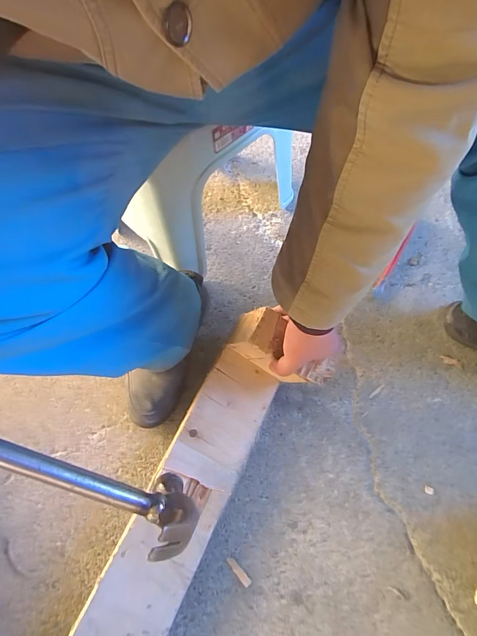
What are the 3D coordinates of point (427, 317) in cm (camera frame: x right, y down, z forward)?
(36.0, 0.0, 65.0)

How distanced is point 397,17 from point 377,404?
0.530 meters

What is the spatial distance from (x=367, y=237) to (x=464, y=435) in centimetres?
46.8

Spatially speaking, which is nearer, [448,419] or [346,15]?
[346,15]

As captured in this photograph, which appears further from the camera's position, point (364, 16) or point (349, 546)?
point (349, 546)

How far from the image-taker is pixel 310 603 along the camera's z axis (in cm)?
49.0

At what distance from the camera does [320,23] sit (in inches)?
11.45

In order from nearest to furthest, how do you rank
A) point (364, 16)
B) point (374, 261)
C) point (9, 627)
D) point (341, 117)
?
point (364, 16) < point (341, 117) < point (374, 261) < point (9, 627)

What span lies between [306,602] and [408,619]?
0.146 m

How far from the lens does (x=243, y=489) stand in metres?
0.545

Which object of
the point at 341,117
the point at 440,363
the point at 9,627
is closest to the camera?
the point at 341,117

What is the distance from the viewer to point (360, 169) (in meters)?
0.265

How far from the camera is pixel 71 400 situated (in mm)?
597

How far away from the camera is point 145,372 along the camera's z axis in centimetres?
57.3

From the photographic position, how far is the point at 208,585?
0.497m

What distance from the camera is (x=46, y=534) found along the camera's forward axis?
0.517m

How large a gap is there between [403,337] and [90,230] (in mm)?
567

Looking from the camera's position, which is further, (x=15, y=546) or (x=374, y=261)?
(x=15, y=546)

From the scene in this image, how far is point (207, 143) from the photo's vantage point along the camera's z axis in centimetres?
48.4

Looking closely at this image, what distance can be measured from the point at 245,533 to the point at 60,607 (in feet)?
0.921

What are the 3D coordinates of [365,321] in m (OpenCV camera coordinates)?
(0.237, 0.007, 0.637)

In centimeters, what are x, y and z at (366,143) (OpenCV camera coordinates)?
(9.5, -12.9, 25.3)
